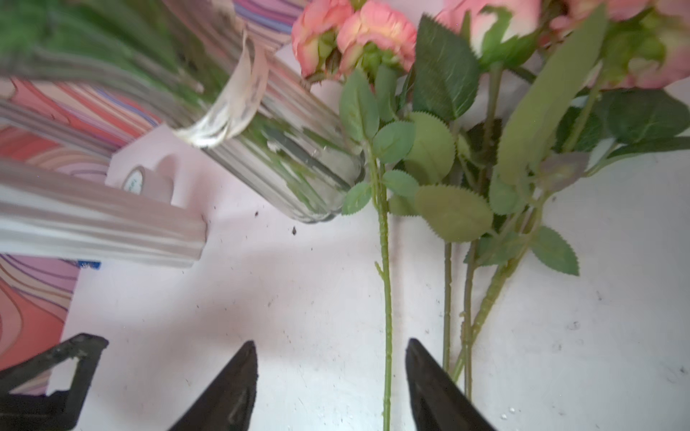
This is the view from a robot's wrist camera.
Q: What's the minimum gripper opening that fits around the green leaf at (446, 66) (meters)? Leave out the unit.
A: 0.039
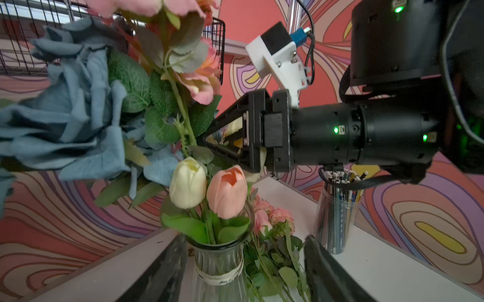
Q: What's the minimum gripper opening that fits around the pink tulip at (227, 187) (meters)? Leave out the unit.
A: 0.035
